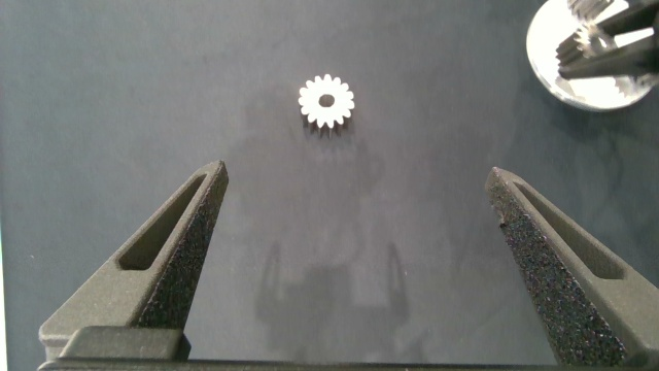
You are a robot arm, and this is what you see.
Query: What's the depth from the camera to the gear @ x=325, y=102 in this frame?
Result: Depth: 31.5 cm.
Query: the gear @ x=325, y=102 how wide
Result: Somewhere near 4.8 cm.
